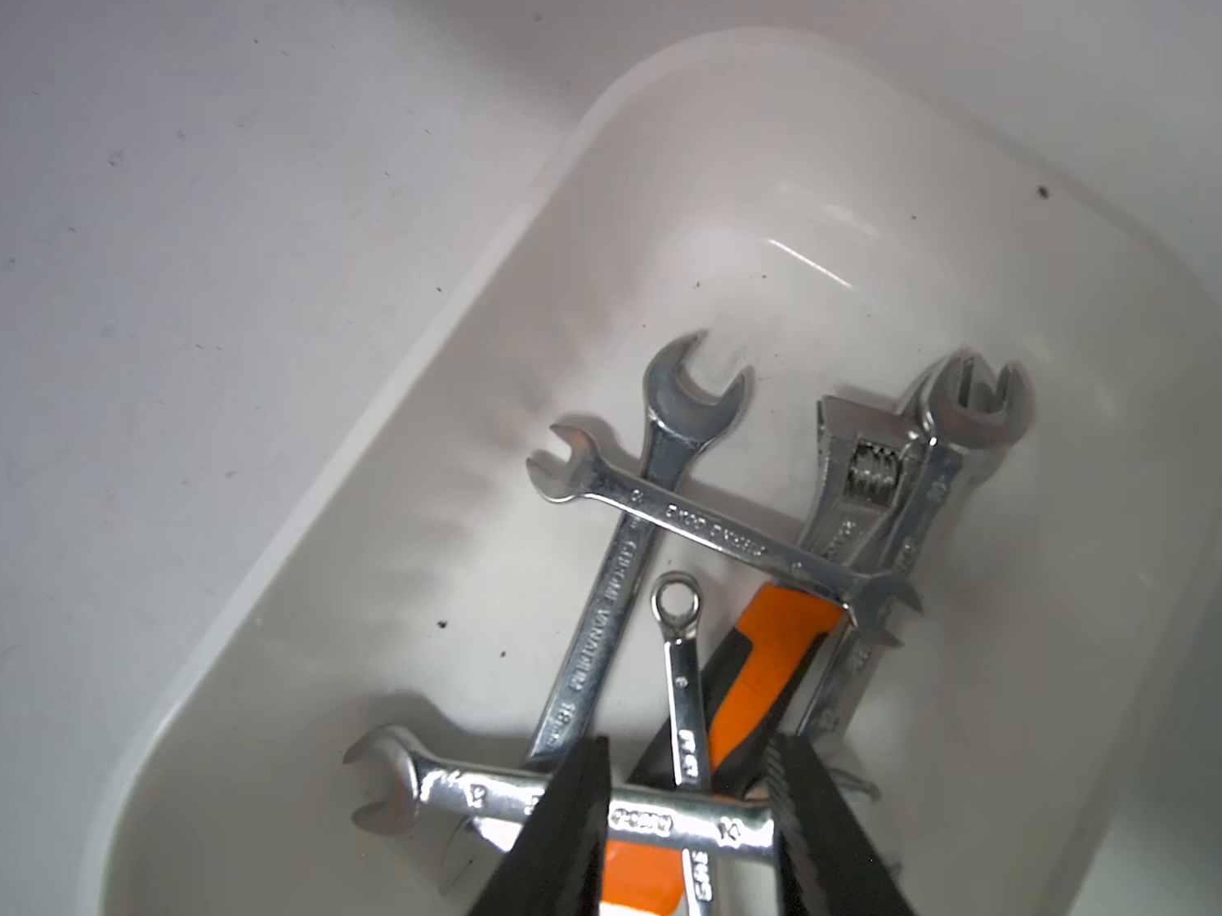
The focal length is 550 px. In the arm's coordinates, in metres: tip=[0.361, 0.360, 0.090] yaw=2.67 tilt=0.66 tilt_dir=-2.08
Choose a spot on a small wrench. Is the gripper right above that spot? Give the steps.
Small wrench: pixel (865, 592)
Spot straight below the gripper: (676, 689)
Error right in the picture ≈ 0.053 m
Error up in the picture ≈ 0.025 m
Picture right, in the arm's axes = (cos(yaw), sin(yaw)) = (cos(2.67), sin(2.67)) = (-0.891, 0.454)
Picture up, in the arm's axes = (-sin(yaw), cos(yaw)) = (-0.454, -0.891)
Move = error right × picture right + error up × picture up = 0.053 × (-0.891, 0.454) + 0.025 × (-0.454, -0.891) = (-0.059, 0.002) m
Goal = tip + move = (0.361, 0.360) + (-0.059, 0.002) = (0.302, 0.362) m
Length of the move = √((-0.059)² + 0.002²) = 0.059 m
Lined up (within 0.02 m)? 0.059 ≥ 0.02, so no
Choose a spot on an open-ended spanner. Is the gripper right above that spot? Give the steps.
Open-ended spanner: pixel (679, 820)
Spot straight below the gripper: (676, 689)
Error right in the picture ≈ 0.001 m
Error up in the picture ≈ -0.030 m
Picture right, in the arm's axes = (cos(yaw), sin(yaw)) = (cos(2.67), sin(2.67)) = (-0.891, 0.454)
Picture up, in the arm's axes = (-sin(yaw), cos(yaw)) = (-0.454, -0.891)
Move = error right × picture right + error up × picture up = 0.001 × (-0.891, 0.454) + (-0.030) × (-0.454, -0.891) = (0.013, 0.027) m
Goal = tip + move = (0.361, 0.360) + (0.013, 0.027) = (0.374, 0.387) m
Length of the move = √(0.013² + 0.027²) = 0.030 m
Lined up (within 0.02 m)? 0.030 ≥ 0.02, so no
